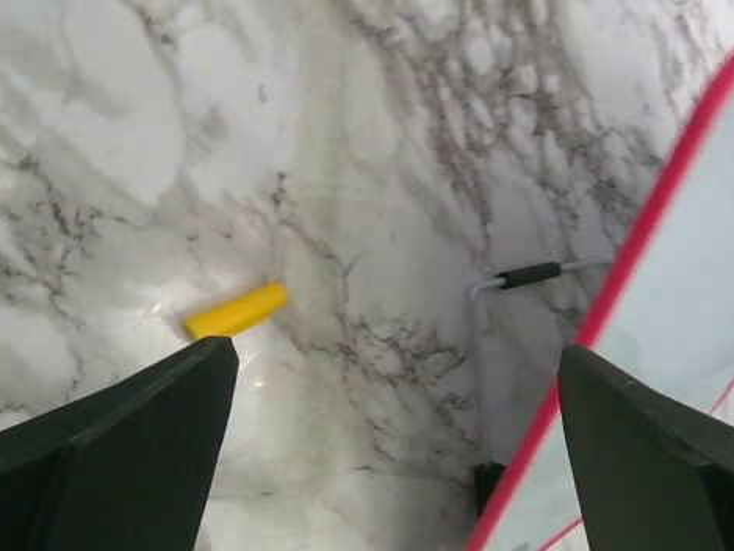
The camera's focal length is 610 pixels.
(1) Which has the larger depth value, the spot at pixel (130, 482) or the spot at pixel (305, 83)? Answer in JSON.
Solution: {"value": "spot at pixel (305, 83)"}
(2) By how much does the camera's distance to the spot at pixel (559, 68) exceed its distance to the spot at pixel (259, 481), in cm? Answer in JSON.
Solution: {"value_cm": 11.9}
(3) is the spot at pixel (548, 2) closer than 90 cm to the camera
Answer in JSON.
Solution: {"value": true}
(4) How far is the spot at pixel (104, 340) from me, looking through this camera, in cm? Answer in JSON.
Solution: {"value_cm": 22.0}
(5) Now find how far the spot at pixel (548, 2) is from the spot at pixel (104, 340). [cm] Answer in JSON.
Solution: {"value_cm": 31.7}
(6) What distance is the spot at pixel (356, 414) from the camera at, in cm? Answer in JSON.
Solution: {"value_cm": 29.2}
